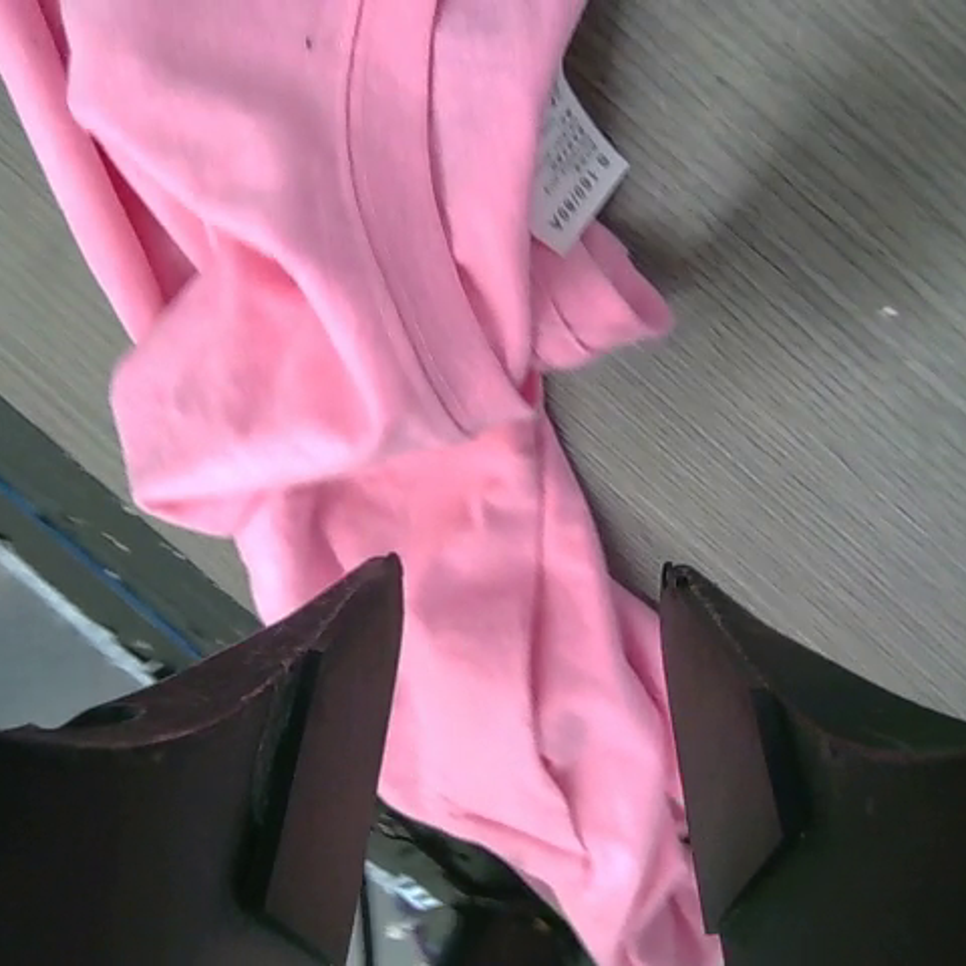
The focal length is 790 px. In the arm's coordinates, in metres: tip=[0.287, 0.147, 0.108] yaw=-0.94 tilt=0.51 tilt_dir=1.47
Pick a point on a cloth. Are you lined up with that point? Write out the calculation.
Cloth: pixel (290, 180)
Where the gripper would land: (661, 389)
Gap right in the picture ~ -0.074 m
Gap up in the picture ~ 0.060 m
Picture right, in the arm's axes = (cos(yaw), sin(yaw)) = (cos(-0.94), sin(-0.94)) = (0.590, -0.808)
Picture up, in the arm's axes = (-sin(yaw), cos(yaw)) = (0.808, 0.590)
Move = gap right * picture right + gap up * picture up = -0.074 * (0.590, -0.808) + 0.060 * (0.808, 0.590) = (0.005, 0.095) m
New position = tip + move = (0.287, 0.147) + (0.005, 0.095) = (0.292, 0.242) m
Length of the move = sqrt(0.005**2 + 0.095**2) = 0.095 m
Lined up (within 0.02 m)? 0.095 >= 0.02, so no
